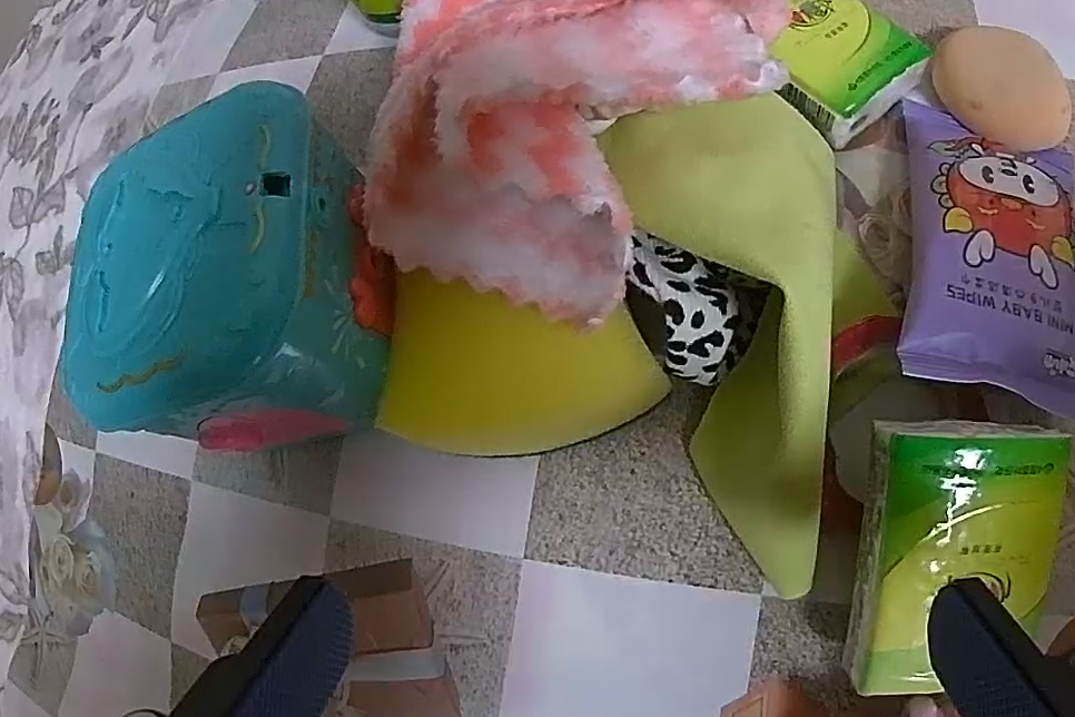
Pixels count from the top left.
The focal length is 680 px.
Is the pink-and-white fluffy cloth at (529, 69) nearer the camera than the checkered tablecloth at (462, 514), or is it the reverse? the pink-and-white fluffy cloth
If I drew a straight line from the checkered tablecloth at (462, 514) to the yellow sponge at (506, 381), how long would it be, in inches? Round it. 2 inches
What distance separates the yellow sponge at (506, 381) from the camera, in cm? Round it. 17 centimeters
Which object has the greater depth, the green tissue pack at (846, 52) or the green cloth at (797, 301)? the green tissue pack
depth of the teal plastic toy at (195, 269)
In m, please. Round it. 0.13 meters
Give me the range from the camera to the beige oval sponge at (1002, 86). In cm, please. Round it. 18 centimeters
